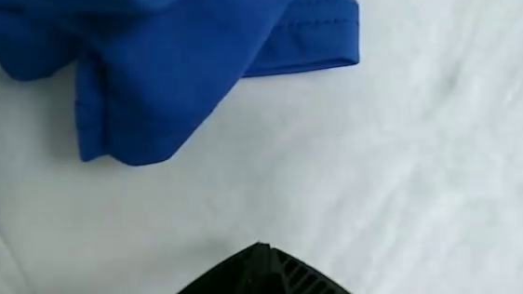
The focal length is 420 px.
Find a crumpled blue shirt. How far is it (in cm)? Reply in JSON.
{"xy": [171, 39], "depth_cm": 9.2}
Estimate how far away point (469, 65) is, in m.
0.132
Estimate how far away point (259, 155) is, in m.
0.135
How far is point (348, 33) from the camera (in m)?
0.124
